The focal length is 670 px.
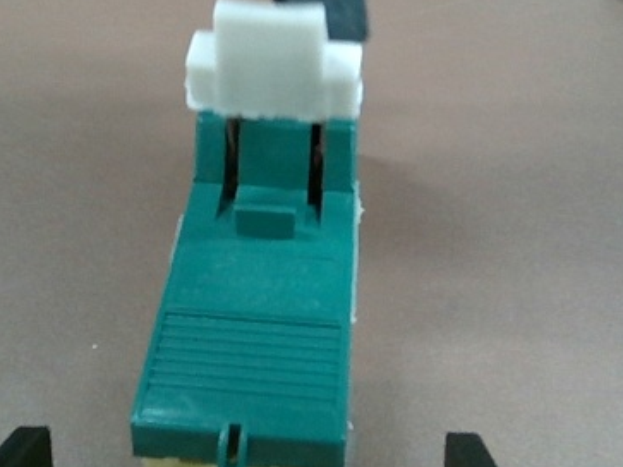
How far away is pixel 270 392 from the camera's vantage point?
137 mm

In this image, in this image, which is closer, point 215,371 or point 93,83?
point 215,371

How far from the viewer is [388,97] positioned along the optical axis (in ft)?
0.837

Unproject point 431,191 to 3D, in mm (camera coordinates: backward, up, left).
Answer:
(-220, 14, -39)

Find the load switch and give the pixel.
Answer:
(251, 297)

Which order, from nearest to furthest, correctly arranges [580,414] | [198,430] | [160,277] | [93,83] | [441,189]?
1. [198,430]
2. [580,414]
3. [160,277]
4. [441,189]
5. [93,83]

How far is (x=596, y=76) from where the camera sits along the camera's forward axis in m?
0.268

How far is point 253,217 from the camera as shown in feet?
0.527

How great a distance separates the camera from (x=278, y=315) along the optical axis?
148 millimetres

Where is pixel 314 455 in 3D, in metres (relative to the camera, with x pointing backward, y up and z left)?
(-0.134, -0.045, -0.001)

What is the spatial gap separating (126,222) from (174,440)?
0.091 meters

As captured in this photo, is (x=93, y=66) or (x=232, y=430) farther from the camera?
(x=93, y=66)

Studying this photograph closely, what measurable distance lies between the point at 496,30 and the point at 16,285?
0.726 ft

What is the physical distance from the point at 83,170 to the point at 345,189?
10.0 centimetres

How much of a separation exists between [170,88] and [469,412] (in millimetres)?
165

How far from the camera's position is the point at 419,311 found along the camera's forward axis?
0.610 ft

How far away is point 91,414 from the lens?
0.531 ft

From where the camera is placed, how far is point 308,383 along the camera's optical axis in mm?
138
